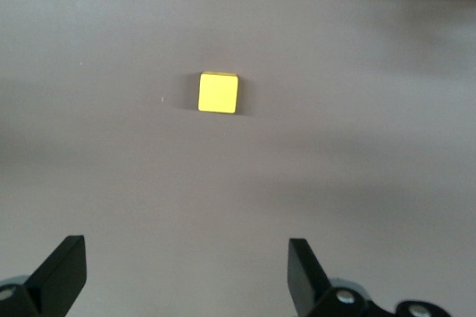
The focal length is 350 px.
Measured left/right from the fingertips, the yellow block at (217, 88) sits 2.0 cm to the right.
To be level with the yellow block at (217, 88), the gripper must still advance 30.5 cm.
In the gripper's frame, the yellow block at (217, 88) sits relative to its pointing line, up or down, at 6.8 cm up.
